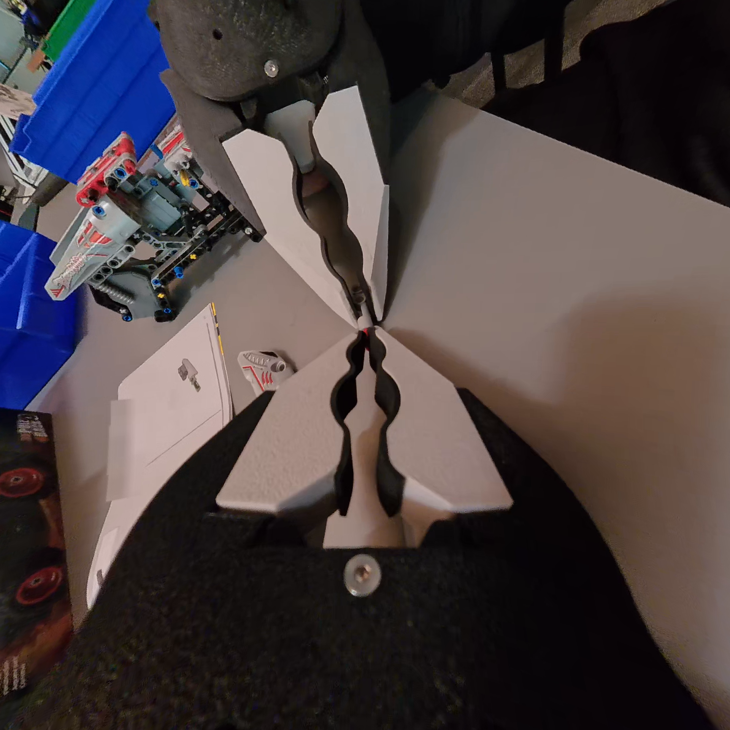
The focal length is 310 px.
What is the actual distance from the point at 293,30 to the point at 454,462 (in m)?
0.17

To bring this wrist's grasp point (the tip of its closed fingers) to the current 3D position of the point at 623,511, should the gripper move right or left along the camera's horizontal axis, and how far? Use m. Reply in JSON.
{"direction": "right", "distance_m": 0.085}

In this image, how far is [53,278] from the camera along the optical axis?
0.21 metres

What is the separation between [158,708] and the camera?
3.8 cm

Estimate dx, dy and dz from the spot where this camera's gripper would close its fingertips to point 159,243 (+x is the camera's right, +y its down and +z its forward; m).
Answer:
(-0.161, -0.081, 0.087)

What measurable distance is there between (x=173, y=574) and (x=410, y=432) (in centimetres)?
5.7

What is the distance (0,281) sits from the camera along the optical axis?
42.8cm

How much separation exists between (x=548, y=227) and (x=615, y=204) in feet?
0.08

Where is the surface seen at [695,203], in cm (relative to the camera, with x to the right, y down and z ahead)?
(12.7, -6.2, 11.7)

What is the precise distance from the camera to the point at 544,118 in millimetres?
229

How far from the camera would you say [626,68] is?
0.636 ft

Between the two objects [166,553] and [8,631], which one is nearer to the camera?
[166,553]

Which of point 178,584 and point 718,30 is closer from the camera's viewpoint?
point 178,584

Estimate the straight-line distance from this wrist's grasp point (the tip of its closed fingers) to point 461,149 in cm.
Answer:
12.8

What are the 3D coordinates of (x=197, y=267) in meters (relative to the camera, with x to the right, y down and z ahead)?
(-0.157, -0.091, 0.286)

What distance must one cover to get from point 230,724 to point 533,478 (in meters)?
0.07

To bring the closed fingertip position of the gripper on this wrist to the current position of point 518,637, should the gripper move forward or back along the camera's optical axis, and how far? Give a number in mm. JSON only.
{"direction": "back", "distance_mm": 109}

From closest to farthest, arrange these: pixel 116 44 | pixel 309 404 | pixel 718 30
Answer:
pixel 309 404
pixel 718 30
pixel 116 44

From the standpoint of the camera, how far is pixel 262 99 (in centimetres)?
13.4

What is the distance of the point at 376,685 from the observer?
0.129 feet

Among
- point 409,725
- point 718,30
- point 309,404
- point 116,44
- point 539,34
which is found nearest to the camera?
point 409,725

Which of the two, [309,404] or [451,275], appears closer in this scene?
[309,404]

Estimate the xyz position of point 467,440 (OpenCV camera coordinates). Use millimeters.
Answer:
(26, 20, 79)

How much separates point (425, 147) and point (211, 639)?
239mm

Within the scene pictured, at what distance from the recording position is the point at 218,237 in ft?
0.79

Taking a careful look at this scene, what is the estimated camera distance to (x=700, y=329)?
10.6 centimetres

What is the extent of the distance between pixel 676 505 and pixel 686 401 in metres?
0.03
